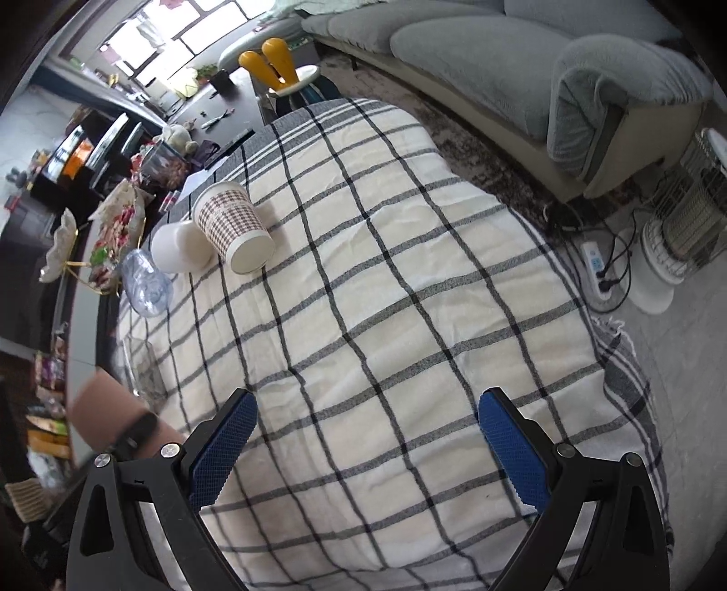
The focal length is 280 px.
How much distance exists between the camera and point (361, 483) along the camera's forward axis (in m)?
0.18

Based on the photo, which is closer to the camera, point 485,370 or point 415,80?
point 485,370

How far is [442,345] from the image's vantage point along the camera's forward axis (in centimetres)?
19.6

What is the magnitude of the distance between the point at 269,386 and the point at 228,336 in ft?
0.25

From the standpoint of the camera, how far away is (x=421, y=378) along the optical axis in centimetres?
19.4

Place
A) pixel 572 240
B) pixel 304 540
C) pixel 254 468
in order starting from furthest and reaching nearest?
pixel 572 240
pixel 254 468
pixel 304 540

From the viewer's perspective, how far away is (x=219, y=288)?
283mm

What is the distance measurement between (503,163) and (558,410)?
33.27 inches

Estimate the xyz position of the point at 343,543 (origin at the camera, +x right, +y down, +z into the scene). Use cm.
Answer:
(-2.0, 18.8, 17.1)

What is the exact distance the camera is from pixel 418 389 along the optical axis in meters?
0.19

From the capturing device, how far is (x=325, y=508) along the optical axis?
18.4 centimetres

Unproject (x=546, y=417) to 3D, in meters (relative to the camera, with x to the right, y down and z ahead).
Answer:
(0.125, 0.073, 0.157)

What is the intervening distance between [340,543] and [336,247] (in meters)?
0.26

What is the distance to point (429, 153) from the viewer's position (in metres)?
0.25

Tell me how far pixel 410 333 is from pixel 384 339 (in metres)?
0.02

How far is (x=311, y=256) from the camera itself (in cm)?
25.3

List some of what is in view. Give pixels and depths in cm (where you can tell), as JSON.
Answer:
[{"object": "heater", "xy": [686, 218]}, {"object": "patterned paper cup", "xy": [234, 227], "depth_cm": 22.8}, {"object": "grey sofa", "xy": [523, 59]}, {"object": "pink cup", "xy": [98, 416]}, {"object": "white cup", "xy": [177, 248], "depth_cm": 25.6}, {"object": "clear glass", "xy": [146, 373]}]

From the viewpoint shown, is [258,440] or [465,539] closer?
[465,539]
